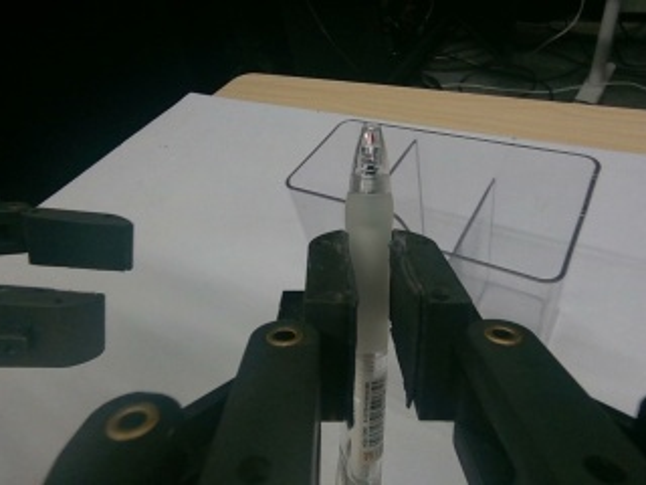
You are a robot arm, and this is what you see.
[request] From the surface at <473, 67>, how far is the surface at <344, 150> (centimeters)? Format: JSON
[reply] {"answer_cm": 166.7}
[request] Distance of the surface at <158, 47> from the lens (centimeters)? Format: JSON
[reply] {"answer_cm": 126.0}
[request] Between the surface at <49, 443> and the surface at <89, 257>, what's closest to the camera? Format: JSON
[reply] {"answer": "surface at <89, 257>"}
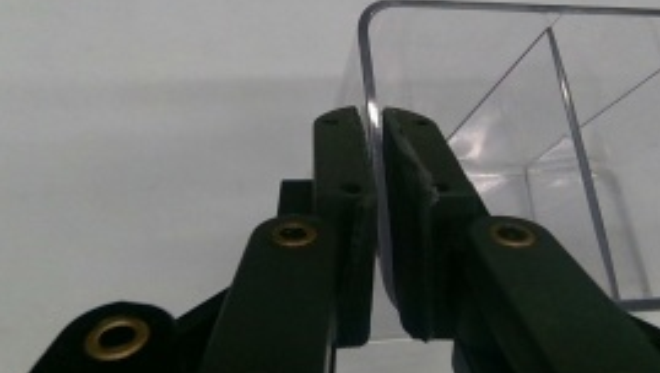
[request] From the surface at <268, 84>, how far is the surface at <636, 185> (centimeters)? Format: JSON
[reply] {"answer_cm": 15.6}
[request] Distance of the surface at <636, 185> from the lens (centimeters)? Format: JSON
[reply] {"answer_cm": 21.6}
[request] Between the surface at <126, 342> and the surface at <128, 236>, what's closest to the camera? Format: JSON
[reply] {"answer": "surface at <126, 342>"}
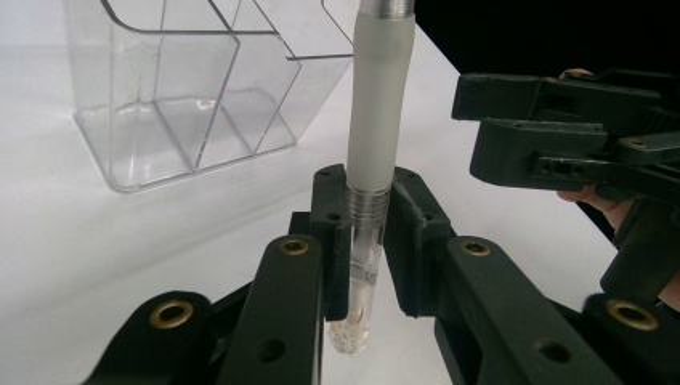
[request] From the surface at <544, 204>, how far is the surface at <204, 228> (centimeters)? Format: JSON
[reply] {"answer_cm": 38.2}
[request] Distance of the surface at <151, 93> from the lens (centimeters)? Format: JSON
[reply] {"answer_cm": 13.2}
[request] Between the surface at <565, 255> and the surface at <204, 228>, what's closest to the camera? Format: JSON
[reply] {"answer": "surface at <204, 228>"}
